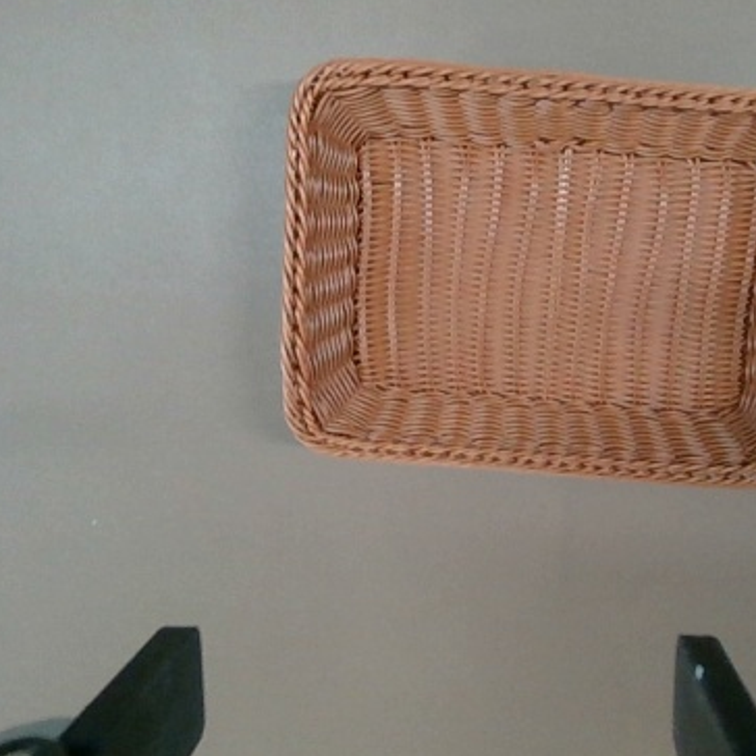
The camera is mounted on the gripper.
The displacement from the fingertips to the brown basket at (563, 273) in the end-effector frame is 6.0 centimeters right, 9.7 centimeters up and 40.1 centimeters forward.
